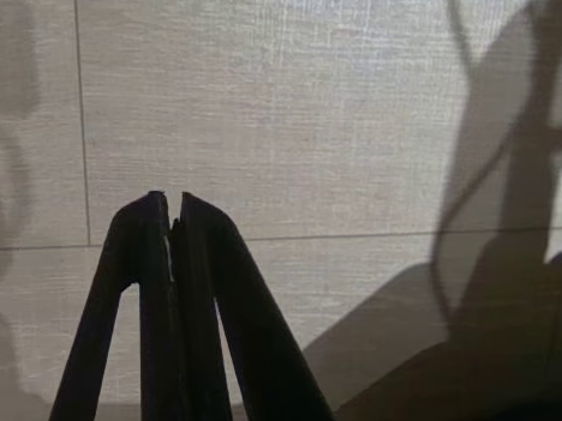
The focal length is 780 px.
Is the spot at pixel [540, 408] or is the spot at pixel [277, 12] the farther one from the camera?
The spot at pixel [540, 408].

Checking: how far is the spot at pixel [492, 170] from my camera right now in inches?
18.8 inches.

Estimate the distance between the camera and the spot at pixel [285, 204]. [inches]
18.1 inches.

Estimate depth: the spot at pixel [256, 216]. [inches]
18.1 inches.

Checking: how far is the spot at pixel [277, 12] from the spot at pixel [540, 408] in inches?
12.1 inches.

depth from camera for the spot at pixel [537, 4]
[inches]
17.6 inches.

